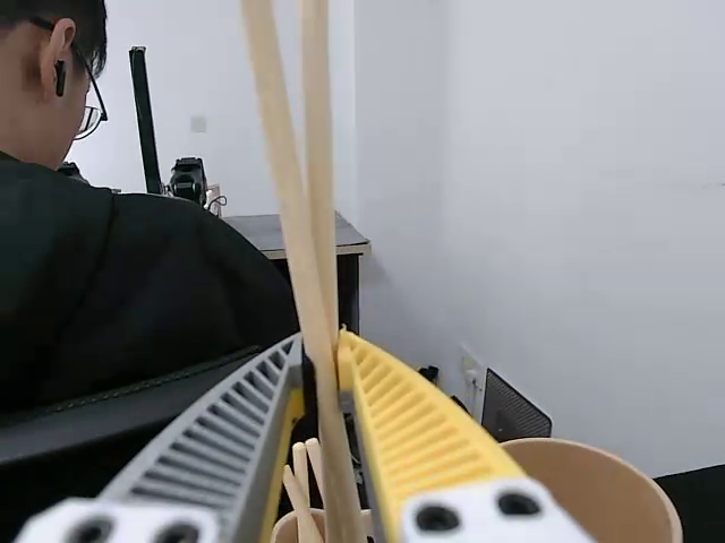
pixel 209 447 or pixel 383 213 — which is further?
pixel 383 213

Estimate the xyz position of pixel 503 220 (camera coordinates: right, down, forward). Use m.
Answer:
(0.299, -0.110, 1.082)

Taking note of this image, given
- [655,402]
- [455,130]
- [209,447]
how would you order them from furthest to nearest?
[455,130] > [655,402] > [209,447]

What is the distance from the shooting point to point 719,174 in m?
0.652

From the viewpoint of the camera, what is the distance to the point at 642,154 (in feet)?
2.450

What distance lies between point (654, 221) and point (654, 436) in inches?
13.58

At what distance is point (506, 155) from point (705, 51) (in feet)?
1.379

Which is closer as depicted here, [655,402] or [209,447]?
[209,447]

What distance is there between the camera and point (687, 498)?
0.382 metres

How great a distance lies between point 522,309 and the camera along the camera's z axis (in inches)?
42.40

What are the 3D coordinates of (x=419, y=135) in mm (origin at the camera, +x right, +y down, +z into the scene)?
(145, -345, 1290)

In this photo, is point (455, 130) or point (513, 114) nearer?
point (513, 114)

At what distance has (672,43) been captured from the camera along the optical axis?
679mm

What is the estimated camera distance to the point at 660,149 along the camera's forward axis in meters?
0.719

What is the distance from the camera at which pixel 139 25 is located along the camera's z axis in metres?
1.539

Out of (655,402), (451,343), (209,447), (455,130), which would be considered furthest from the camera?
(451,343)

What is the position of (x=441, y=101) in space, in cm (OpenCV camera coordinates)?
(18.4, -39.7, 119.3)

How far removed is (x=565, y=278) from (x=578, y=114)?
288 mm

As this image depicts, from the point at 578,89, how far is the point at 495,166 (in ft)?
0.839

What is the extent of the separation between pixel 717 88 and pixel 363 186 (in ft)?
3.257

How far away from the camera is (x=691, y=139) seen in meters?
0.677

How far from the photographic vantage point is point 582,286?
0.903m

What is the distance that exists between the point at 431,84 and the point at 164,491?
124.2 cm
